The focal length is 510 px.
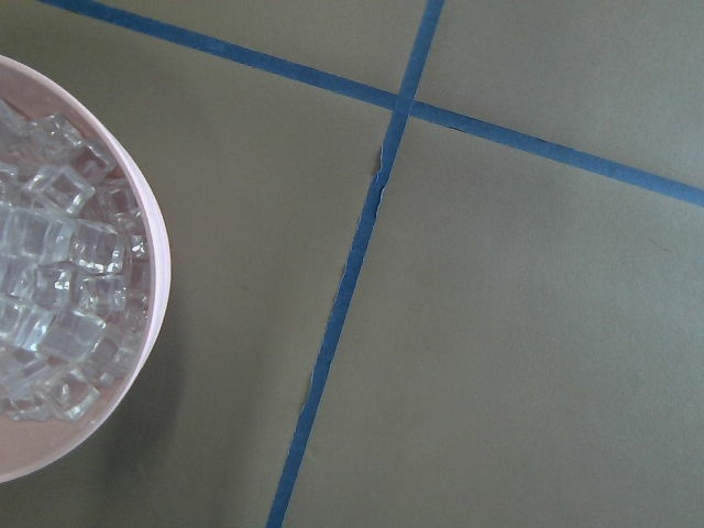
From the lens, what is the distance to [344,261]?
0.322m

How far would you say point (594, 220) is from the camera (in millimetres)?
321

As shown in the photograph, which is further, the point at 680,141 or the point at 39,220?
the point at 680,141

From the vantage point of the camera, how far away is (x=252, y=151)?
1.041 feet

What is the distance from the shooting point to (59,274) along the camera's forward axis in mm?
263

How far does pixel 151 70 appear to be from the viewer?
1.032 feet

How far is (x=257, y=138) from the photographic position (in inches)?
12.48

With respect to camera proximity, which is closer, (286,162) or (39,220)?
(39,220)

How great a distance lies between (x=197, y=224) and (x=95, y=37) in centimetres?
13.1

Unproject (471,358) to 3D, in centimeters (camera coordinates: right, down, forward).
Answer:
(7.6, 6.1, 32.6)

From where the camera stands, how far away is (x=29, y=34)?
0.313 m

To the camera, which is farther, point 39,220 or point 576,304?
point 576,304

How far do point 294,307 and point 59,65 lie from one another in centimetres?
20.9

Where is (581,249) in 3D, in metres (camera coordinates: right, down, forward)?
(0.144, -0.008, 0.322)

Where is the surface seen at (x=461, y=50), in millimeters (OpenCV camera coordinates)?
(67, -132, 315)

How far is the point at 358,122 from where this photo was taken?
0.317 metres

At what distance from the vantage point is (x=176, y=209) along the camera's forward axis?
31.9cm

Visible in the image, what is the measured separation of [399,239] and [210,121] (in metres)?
0.139

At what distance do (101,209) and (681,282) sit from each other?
0.350 metres

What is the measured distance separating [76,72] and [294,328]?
0.686 ft

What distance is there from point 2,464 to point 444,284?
0.251m
